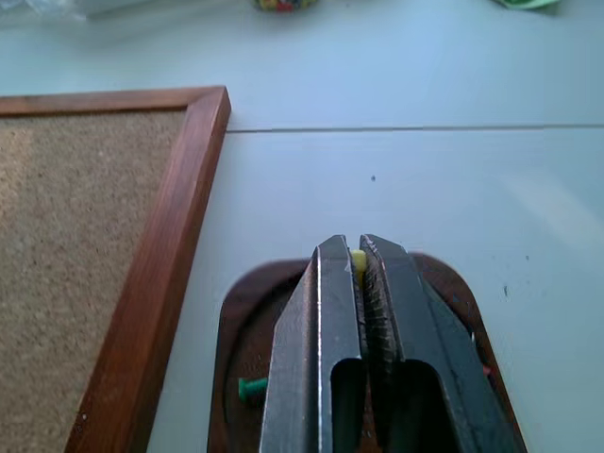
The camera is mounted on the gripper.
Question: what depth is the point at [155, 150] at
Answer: It's about 0.212 meters away.

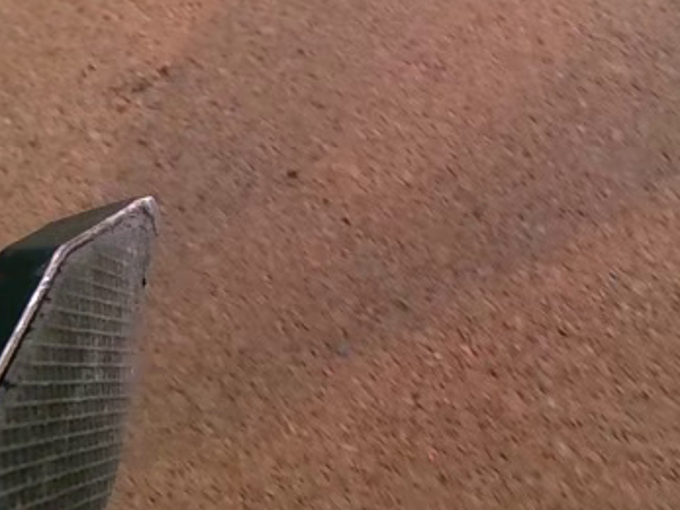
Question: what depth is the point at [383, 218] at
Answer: It's about 0.197 meters away.

